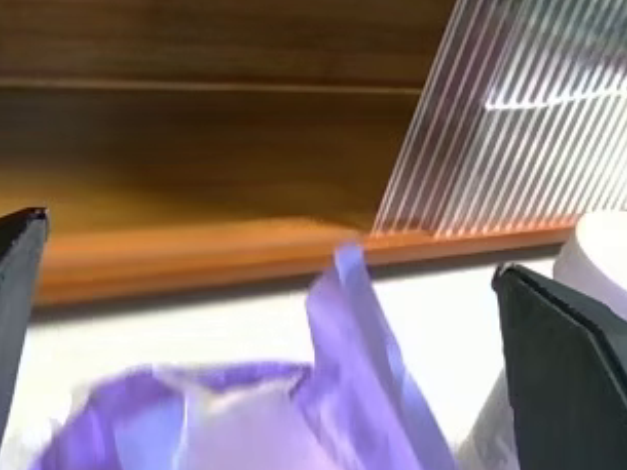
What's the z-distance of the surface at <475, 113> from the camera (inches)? I'd estimate 12 inches.
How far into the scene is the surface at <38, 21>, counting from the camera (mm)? Somewhere near 355 millimetres.
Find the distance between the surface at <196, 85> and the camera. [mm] It's 420 millimetres away.
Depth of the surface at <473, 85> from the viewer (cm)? Around 28 centimetres.
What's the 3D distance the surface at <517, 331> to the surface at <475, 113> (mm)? About 192 millimetres, straight-line.
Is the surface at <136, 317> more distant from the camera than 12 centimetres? Yes.
